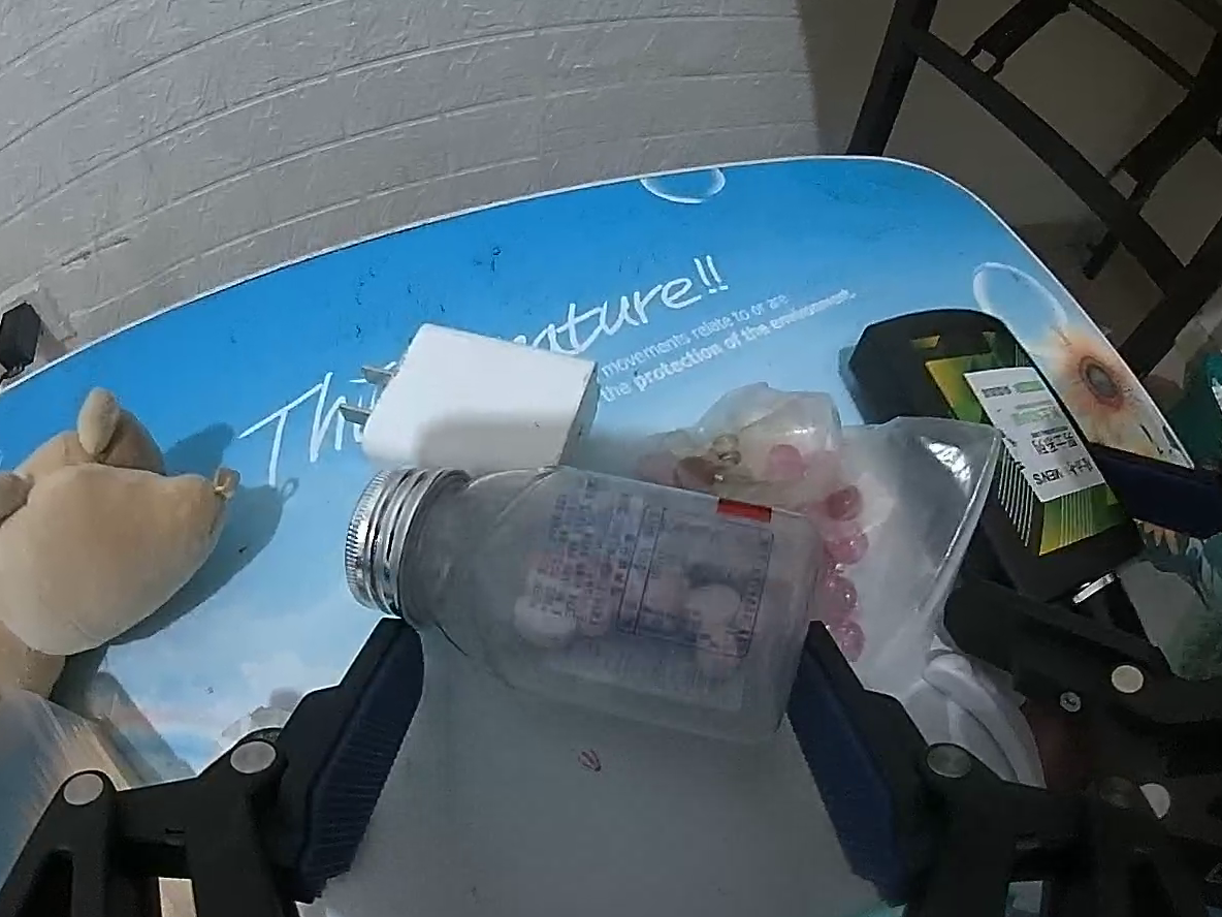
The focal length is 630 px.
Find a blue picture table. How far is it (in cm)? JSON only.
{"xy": [491, 273], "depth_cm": 19.1}
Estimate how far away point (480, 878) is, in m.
0.105
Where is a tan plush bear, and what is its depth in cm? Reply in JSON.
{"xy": [68, 520], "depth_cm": 9.8}
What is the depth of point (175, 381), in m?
0.169
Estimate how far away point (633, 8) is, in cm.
48.8
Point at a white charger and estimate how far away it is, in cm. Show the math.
Location: (481, 412)
Opposite edges: (382, 391), (582, 430)
Size in the image = sqrt((582 - 382)^2 + (430 - 391)^2) = 204 px
Real size: about 4.6 cm
Distance from the camera = focal length * real size / size in the image = 630 * 4.6 / 204 = 14.2 cm
